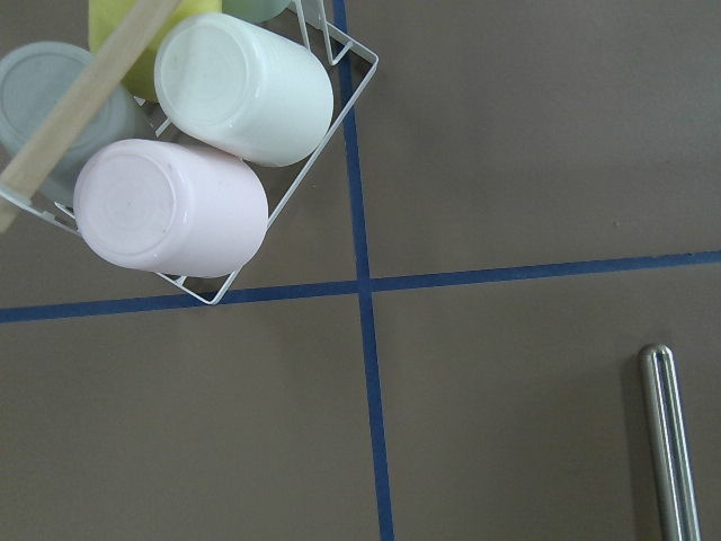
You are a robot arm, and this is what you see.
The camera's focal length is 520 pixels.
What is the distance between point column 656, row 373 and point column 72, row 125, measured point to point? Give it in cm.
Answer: approximately 40.9 cm
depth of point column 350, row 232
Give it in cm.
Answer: approximately 39.9 cm
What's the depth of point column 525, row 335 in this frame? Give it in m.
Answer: approximately 0.402 m
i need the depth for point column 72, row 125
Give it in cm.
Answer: approximately 22.0 cm
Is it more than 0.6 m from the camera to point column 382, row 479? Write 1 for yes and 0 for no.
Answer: 0
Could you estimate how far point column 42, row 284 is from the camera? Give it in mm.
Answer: approximately 376 mm
